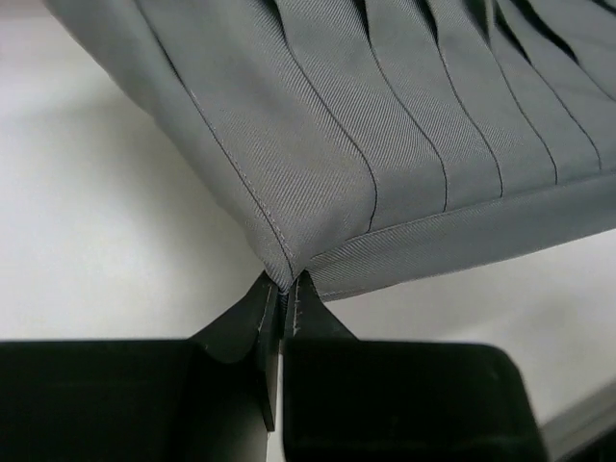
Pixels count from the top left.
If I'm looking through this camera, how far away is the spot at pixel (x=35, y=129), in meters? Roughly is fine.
0.42 meters.
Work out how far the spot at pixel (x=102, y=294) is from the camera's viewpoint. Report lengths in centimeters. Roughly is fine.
39 centimeters.
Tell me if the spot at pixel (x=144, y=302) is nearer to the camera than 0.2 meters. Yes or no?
No.
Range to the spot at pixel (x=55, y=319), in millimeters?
376 millimeters.
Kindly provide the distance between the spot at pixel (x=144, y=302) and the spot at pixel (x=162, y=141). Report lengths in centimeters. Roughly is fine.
19 centimeters.
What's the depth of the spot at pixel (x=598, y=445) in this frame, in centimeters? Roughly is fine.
51 centimeters.
